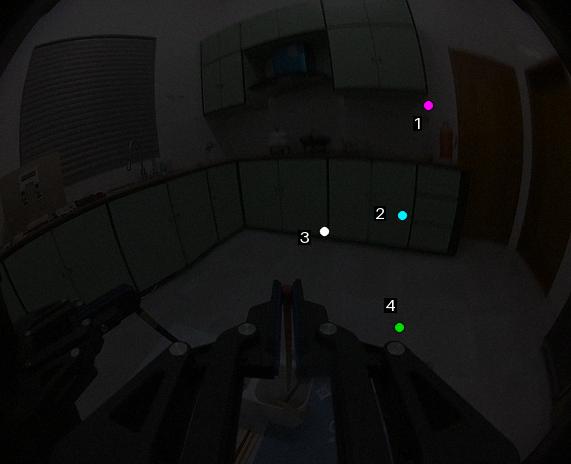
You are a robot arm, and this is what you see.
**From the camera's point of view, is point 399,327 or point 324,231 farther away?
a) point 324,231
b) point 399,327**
a

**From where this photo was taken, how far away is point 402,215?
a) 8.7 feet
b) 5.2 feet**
b

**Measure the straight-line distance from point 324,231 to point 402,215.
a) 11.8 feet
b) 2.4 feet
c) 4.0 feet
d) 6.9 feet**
b

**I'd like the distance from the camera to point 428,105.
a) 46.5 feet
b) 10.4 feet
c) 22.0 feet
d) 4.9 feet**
d

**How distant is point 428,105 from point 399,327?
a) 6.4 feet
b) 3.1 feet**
a

